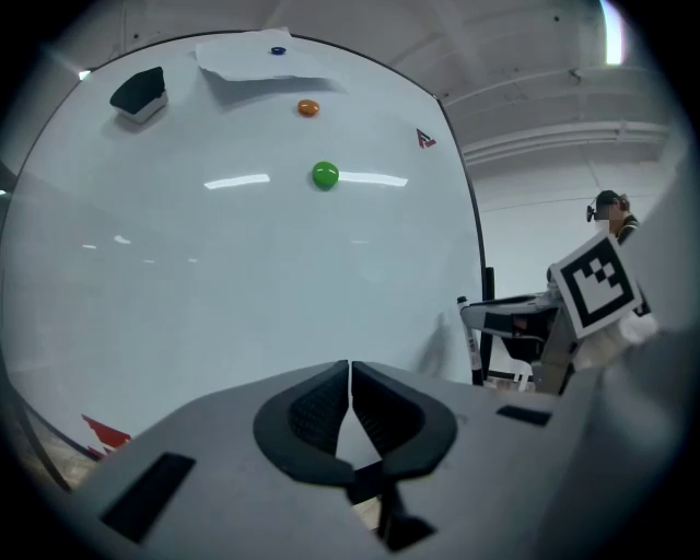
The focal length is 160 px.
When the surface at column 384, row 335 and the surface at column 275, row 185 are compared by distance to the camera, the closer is the surface at column 275, row 185.
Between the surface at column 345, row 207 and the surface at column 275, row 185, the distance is 3.1 inches.
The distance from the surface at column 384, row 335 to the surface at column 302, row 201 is 6.8 inches.
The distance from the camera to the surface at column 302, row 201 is 6.1 inches.
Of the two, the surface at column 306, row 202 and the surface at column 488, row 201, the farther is the surface at column 488, row 201.
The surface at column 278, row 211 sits 5.7 inches from the camera.
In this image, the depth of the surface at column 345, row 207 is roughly 6.9 inches.
